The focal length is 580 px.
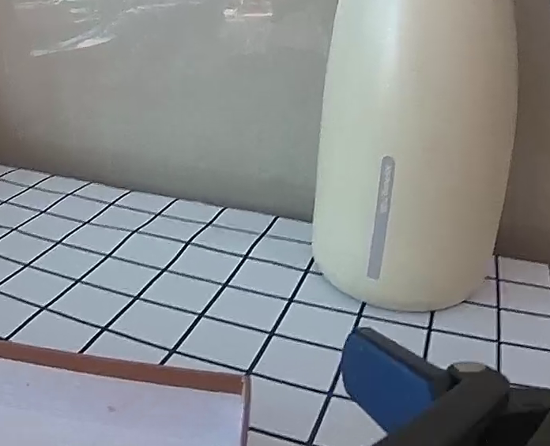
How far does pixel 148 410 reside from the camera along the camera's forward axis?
0.258m

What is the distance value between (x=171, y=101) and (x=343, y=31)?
0.752 feet

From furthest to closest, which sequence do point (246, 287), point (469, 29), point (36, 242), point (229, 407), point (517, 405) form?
point (36, 242) > point (246, 287) > point (469, 29) > point (229, 407) > point (517, 405)

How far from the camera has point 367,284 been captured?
14.85 inches

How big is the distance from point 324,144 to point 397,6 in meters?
0.106

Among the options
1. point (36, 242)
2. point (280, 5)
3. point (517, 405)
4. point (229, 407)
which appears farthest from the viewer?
point (280, 5)

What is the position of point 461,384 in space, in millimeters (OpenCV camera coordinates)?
(31, 26, 92)

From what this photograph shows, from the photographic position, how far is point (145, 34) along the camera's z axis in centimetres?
51.6

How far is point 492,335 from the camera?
0.363 m

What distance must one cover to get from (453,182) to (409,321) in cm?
9.4

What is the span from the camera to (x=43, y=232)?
17.91 inches

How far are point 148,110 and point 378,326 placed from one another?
30.8cm

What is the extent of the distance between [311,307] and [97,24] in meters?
0.342

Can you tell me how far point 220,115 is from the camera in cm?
52.4

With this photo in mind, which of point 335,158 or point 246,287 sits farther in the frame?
point 246,287

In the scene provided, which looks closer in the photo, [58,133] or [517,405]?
[517,405]

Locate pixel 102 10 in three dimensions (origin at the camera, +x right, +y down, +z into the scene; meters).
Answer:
(-0.159, -0.203, 0.520)

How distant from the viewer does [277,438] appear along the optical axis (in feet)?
0.914

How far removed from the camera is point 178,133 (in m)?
0.544

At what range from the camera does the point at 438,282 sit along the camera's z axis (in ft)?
1.214

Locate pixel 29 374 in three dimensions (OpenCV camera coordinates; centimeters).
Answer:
(-11.3, 7.3, 25.6)

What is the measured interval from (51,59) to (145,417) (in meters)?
0.428

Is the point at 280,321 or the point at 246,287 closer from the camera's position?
the point at 280,321
